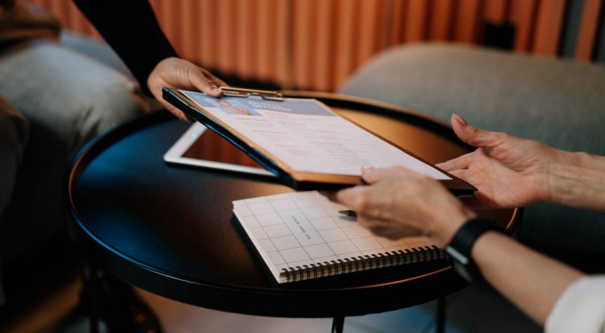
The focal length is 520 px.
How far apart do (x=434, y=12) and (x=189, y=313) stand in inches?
59.5

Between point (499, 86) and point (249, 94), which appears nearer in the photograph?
point (249, 94)

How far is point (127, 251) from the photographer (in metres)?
0.65

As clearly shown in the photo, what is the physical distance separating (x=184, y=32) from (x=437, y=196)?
2.36 m

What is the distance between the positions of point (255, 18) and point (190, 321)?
1.67 m

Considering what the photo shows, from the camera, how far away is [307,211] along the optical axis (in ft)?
2.34

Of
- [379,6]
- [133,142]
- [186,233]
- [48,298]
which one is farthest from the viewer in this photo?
[379,6]

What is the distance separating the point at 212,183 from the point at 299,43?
1629mm

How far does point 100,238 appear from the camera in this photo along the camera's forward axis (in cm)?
66

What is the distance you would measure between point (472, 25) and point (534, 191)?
1423 mm

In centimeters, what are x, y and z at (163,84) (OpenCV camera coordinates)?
(-24, -14, 90)

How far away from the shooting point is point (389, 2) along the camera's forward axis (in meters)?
2.10

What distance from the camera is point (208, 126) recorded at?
643 millimetres

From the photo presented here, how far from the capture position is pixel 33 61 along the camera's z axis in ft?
4.03

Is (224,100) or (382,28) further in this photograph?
(382,28)

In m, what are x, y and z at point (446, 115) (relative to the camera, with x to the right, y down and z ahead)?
(0.36, -0.13, 1.31)

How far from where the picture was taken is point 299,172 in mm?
522

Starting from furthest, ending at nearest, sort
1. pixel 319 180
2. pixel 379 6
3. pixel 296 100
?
pixel 379 6
pixel 296 100
pixel 319 180

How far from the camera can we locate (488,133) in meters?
0.75

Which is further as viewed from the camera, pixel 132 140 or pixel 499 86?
pixel 499 86

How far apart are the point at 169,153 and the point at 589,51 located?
1527mm

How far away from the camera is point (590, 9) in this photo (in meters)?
1.72

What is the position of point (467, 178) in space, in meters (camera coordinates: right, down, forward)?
(0.24, 0.02, 0.75)
